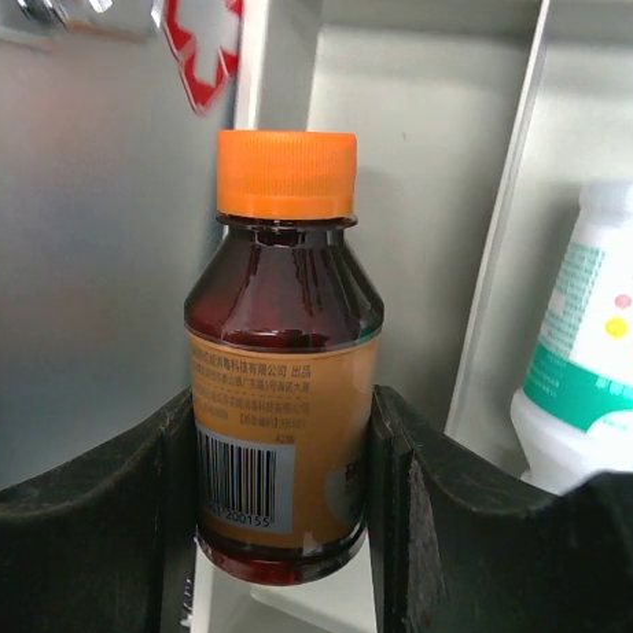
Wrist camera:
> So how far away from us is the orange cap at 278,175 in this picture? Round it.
Around 10 cm.
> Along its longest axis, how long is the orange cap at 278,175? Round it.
Around 3 cm.
